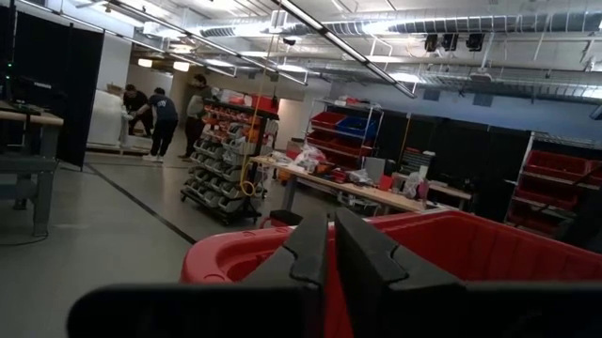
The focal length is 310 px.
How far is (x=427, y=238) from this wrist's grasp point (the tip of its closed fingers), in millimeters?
255

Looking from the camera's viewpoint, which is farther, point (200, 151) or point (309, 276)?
point (200, 151)

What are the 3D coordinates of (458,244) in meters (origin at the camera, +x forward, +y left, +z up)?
(0.361, -0.185, -0.088)

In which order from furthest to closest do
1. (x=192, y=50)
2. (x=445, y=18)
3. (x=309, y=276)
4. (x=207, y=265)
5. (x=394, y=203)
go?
(x=192, y=50)
(x=445, y=18)
(x=394, y=203)
(x=207, y=265)
(x=309, y=276)

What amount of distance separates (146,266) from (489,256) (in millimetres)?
2153

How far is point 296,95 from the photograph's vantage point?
5156 mm

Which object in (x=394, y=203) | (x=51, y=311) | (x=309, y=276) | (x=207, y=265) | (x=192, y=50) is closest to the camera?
(x=309, y=276)

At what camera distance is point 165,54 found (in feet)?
16.46

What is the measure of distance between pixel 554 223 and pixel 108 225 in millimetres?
3695

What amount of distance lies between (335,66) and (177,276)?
389.7 centimetres

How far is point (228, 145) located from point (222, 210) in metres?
0.69

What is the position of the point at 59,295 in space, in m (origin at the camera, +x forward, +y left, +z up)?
(1.559, 1.260, -0.643)

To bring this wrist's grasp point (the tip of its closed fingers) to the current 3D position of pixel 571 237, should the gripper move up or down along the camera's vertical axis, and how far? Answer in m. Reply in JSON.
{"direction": "down", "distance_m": 0.109}

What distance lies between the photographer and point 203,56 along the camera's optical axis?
513.9 cm

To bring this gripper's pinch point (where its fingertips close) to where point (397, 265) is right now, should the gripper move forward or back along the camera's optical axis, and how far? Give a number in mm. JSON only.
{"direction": "back", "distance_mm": 45}

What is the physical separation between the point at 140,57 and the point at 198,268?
588.5 centimetres

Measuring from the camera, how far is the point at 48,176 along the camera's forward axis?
2.13 m

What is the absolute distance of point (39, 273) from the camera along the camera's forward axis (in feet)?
5.52

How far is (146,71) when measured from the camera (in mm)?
5049

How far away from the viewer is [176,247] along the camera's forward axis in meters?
2.38

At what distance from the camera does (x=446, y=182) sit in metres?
3.36

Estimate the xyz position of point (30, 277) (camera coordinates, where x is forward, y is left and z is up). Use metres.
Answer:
(1.632, 1.476, -0.575)

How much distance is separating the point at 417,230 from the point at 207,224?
288.5 centimetres

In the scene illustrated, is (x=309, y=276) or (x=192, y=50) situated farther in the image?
(x=192, y=50)

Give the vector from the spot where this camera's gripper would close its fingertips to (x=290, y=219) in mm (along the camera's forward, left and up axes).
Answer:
(2702, 129, -422)

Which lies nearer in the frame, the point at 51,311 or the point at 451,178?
the point at 51,311

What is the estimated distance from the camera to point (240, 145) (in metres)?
3.19
